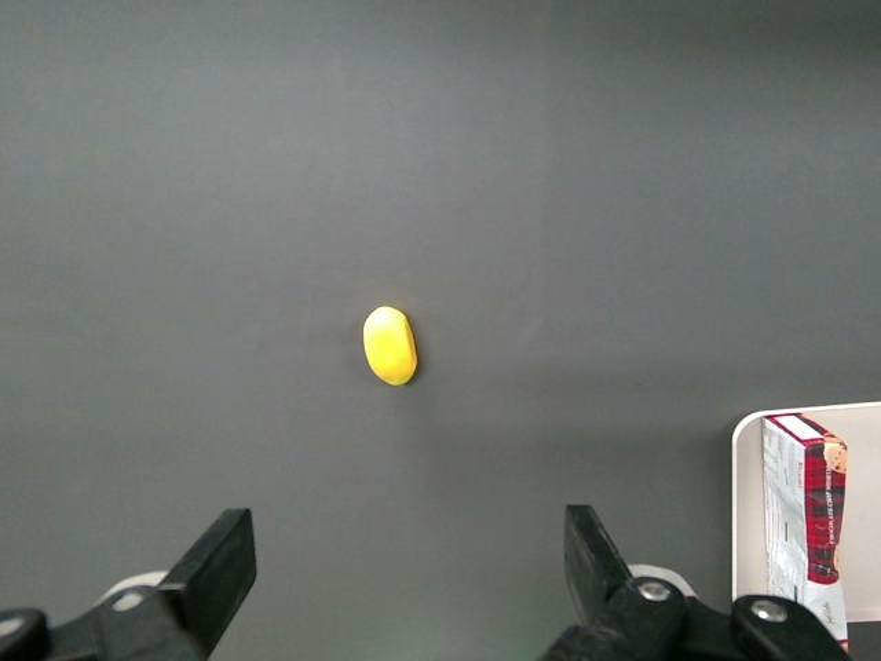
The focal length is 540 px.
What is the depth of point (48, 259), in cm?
59.0
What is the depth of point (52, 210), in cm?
57.8
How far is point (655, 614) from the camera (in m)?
0.096
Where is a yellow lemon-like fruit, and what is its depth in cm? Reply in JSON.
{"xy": [388, 344], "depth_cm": 55.4}
